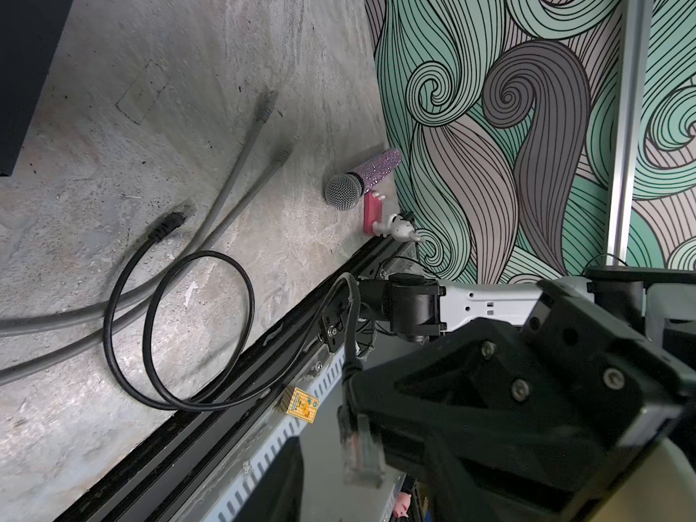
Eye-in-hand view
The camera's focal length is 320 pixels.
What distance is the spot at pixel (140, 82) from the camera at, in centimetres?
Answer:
27.1
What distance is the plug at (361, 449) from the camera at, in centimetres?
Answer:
10.0
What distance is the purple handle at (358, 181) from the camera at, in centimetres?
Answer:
47.9
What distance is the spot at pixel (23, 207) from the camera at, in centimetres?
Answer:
21.4
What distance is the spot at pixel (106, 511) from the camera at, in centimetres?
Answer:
24.8
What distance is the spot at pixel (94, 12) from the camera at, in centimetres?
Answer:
24.7
